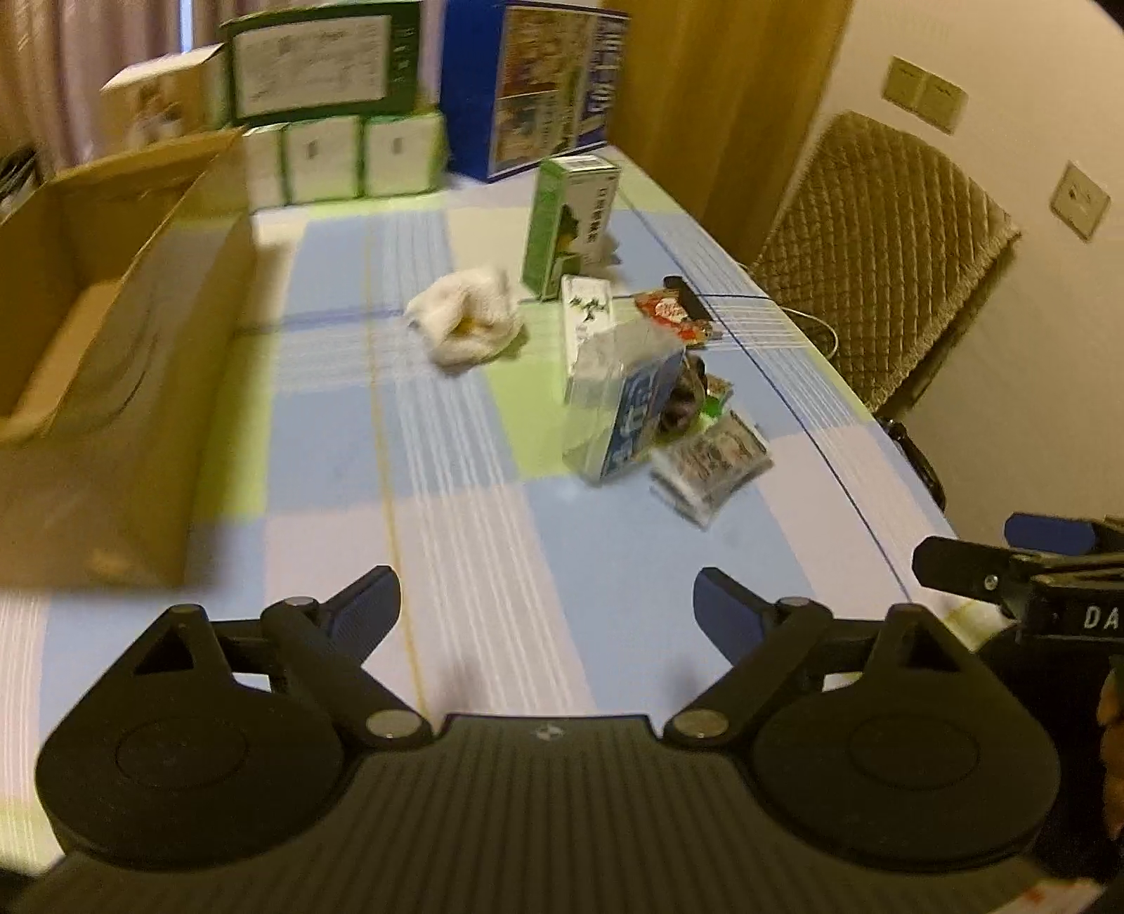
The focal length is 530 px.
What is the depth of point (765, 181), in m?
0.930
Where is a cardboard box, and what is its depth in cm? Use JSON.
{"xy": [107, 337], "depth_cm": 15.2}
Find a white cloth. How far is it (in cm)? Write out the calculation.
Location: (466, 316)
Opposite edges: (445, 276), (490, 357)
Size in the image = sqrt((490 - 445)^2 + (357 - 276)^2) = 93 px
Physical size ≈ 6.4 cm
Distance = focal length * physical size / size in the image = 530 * 6.4 / 93 = 36.5 cm
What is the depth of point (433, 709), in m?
0.206
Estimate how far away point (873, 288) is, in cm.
74.2
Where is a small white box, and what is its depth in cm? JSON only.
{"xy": [407, 153], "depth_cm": 48.2}
